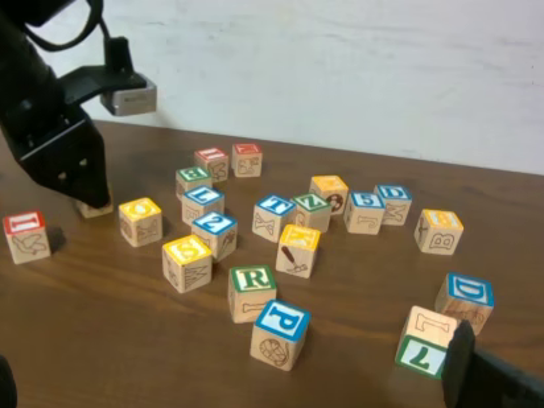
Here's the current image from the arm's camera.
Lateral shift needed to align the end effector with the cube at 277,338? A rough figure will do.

right by 3 cm

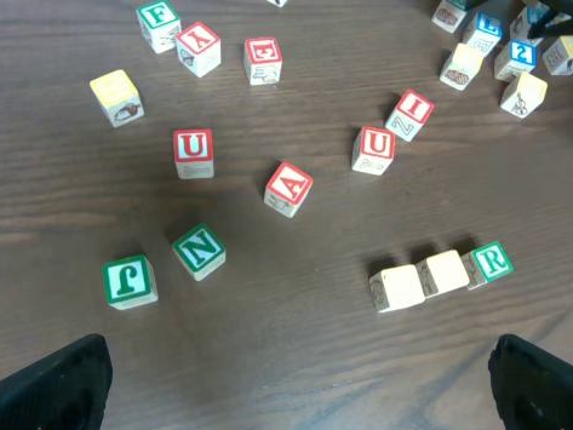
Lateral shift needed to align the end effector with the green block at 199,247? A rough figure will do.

left by 7 cm

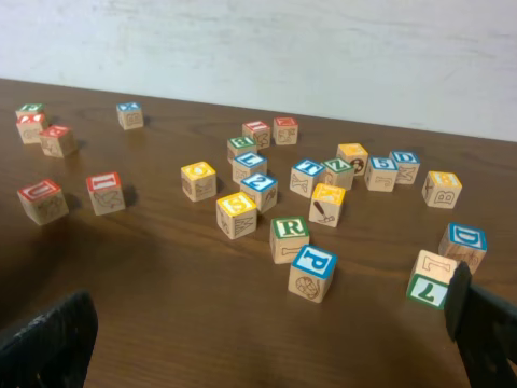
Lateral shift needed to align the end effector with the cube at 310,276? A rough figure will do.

right by 3 cm

